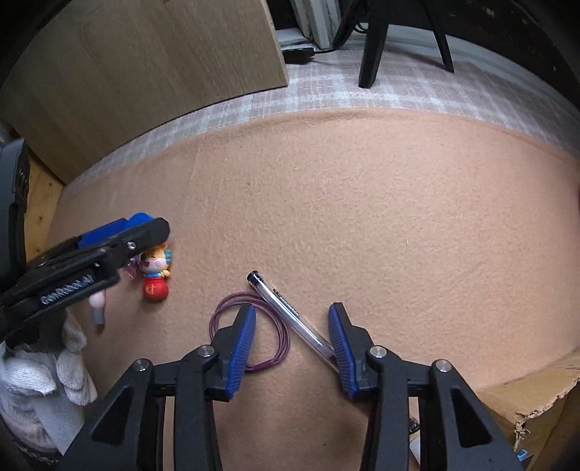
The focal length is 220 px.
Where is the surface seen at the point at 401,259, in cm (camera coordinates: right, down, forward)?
(6.6, 0.5, 12.2)

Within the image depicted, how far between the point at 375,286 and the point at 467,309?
0.066 m

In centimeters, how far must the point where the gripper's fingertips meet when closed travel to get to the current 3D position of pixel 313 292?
1.8

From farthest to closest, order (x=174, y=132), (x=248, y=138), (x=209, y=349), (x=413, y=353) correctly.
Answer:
(x=174, y=132) > (x=248, y=138) > (x=413, y=353) > (x=209, y=349)

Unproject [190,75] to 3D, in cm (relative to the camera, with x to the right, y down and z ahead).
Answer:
(-11.1, -19.3, 17.0)

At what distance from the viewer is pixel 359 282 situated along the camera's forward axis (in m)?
0.125

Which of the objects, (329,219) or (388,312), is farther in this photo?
(329,219)

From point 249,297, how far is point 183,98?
24.1 centimetres

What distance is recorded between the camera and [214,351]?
0.244 feet

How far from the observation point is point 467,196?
11.9cm

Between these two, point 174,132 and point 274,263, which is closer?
point 274,263

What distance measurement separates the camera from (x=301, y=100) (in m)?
0.178

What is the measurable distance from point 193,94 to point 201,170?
0.382ft

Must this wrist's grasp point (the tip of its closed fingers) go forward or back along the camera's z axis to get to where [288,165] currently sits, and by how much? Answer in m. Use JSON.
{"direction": "forward", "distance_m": 0.027}

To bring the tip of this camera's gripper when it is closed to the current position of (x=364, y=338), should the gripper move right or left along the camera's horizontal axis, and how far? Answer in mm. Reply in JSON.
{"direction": "right", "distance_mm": 30}

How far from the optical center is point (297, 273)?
5.32 inches

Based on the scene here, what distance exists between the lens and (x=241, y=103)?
19.7 cm

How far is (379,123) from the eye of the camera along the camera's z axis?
0.491ft

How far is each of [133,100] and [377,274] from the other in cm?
33.2

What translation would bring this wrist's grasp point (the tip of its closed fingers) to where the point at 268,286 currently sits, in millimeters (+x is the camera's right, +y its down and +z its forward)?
(-15, -15, 6)

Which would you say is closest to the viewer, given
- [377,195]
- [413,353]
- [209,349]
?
[209,349]

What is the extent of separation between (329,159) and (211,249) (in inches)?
4.19

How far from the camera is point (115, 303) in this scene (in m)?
0.168

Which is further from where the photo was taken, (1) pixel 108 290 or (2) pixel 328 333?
(1) pixel 108 290

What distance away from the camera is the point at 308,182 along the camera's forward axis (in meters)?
0.149

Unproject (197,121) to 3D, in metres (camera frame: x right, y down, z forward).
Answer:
(-0.106, -0.147, 0.207)

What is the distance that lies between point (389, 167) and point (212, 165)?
0.467 ft
